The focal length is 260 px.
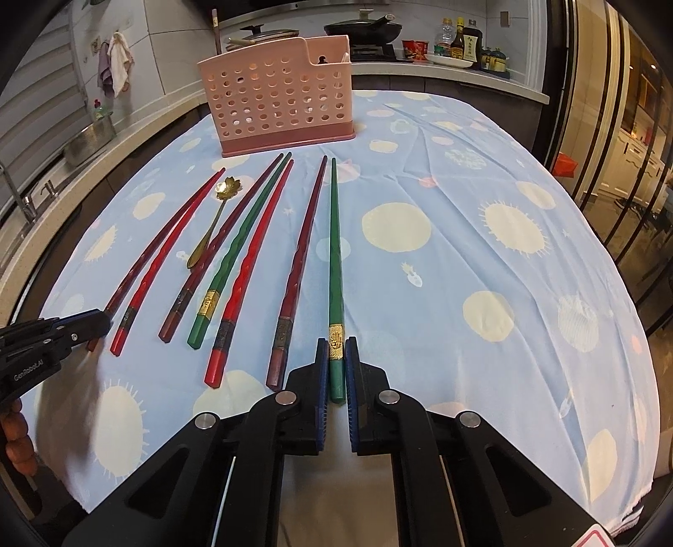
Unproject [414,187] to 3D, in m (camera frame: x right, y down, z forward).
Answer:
(0.069, -0.085, 0.217)

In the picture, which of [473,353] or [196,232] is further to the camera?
[196,232]

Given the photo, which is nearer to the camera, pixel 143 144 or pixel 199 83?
pixel 143 144

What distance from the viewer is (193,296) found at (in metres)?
0.16

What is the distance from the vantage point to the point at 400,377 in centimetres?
11.9

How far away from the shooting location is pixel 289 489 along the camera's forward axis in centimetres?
8.9

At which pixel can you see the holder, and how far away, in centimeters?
[277, 97], 24.6 centimeters

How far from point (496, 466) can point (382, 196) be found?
8.03 inches

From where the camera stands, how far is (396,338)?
133mm

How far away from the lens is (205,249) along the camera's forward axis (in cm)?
18.6

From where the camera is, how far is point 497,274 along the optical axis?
152 millimetres

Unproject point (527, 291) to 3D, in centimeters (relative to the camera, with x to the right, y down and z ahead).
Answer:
(12.7, 0.6, 14.2)

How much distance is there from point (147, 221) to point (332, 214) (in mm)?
214

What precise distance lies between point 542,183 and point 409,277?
0.812ft

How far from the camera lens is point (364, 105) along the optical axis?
0.41 meters

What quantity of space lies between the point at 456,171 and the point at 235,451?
0.28 m

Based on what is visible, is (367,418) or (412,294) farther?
(412,294)

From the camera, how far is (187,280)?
166 mm
